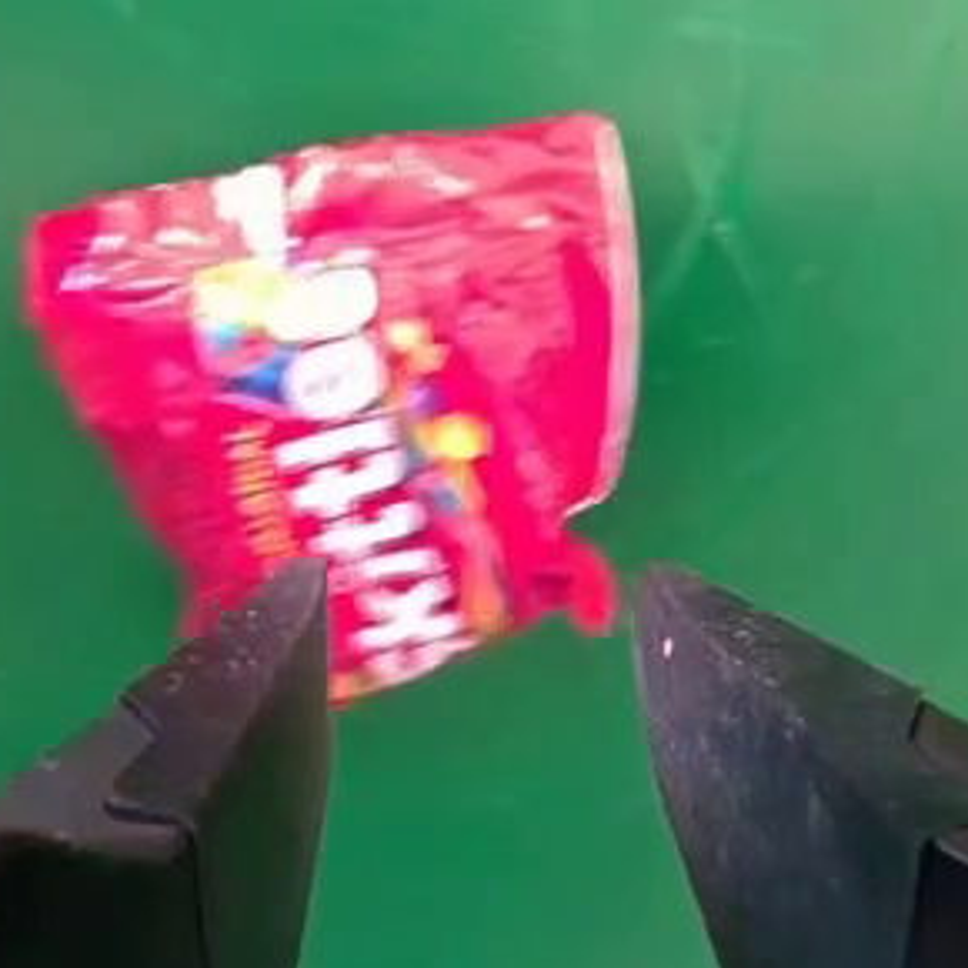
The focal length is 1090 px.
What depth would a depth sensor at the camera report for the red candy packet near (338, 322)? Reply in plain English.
The red candy packet near (338, 322) sits about 127 millimeters away.
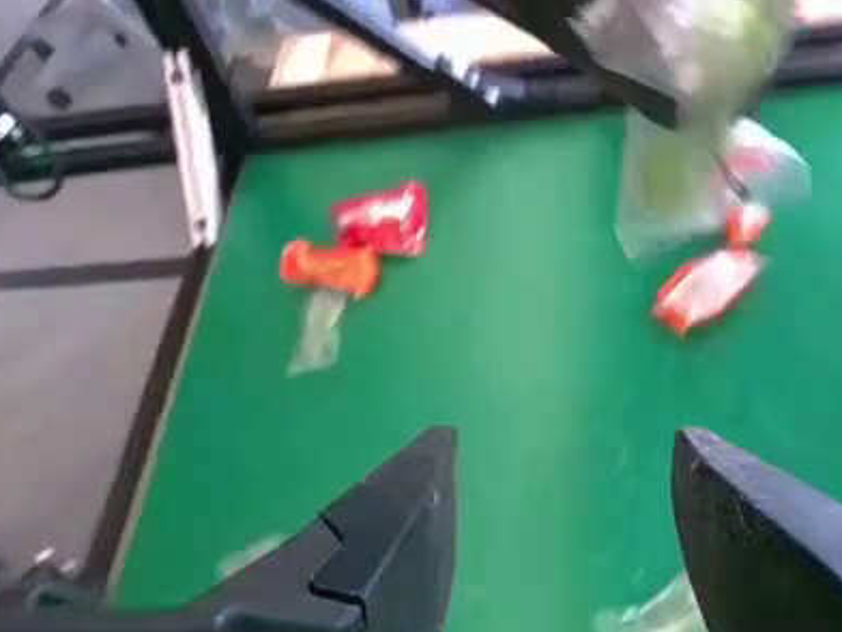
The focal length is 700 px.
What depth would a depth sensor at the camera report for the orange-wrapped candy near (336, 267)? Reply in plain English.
The orange-wrapped candy near (336, 267) sits about 512 millimeters away.
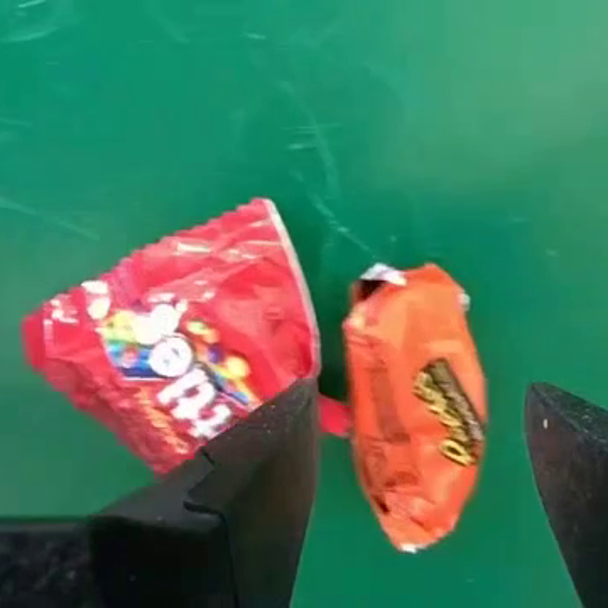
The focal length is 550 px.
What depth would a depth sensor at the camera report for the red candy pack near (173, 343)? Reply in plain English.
The red candy pack near (173, 343) sits about 133 millimeters away.
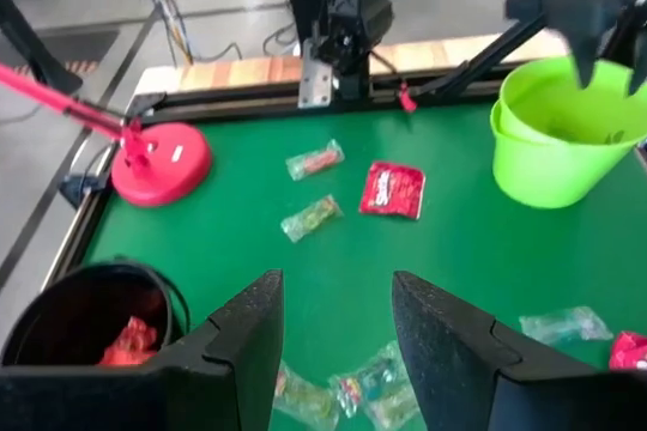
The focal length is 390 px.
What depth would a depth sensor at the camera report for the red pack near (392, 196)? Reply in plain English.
The red pack near (392, 196) sits about 489 millimeters away.
